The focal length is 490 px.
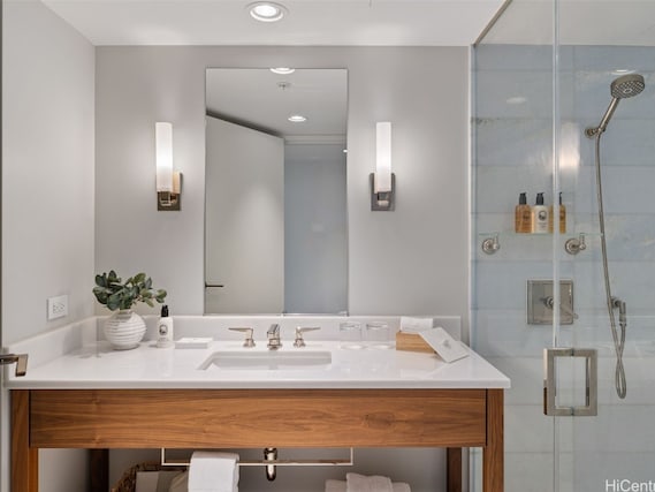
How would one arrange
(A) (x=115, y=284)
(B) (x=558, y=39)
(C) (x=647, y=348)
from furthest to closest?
(A) (x=115, y=284)
(B) (x=558, y=39)
(C) (x=647, y=348)

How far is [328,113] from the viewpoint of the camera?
2.11m

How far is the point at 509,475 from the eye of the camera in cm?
157

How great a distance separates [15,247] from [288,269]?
994mm

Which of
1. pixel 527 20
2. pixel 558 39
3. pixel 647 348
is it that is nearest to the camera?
pixel 647 348

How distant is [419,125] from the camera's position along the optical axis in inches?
82.8

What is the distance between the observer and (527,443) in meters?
1.48

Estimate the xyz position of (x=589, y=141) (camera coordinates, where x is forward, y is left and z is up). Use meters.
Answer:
(1.18, -0.63, 0.25)

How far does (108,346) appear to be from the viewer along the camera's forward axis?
199 centimetres

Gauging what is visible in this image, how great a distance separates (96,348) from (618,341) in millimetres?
1813

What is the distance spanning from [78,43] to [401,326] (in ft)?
5.66

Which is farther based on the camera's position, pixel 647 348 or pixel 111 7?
pixel 111 7

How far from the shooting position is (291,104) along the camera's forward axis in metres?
2.13

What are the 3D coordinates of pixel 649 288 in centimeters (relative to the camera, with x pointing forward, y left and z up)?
(101, -67, -9)

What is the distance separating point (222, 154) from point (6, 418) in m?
1.23

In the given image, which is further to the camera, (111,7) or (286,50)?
(286,50)

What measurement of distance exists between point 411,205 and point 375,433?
3.24ft

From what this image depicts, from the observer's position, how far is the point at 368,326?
6.79 ft

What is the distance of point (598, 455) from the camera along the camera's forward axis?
1166 millimetres

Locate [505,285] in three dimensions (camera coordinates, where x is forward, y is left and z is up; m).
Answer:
(1.70, -0.62, -0.14)

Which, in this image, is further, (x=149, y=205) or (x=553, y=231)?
(x=149, y=205)

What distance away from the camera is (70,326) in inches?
75.0

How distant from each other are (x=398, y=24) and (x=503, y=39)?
40 centimetres
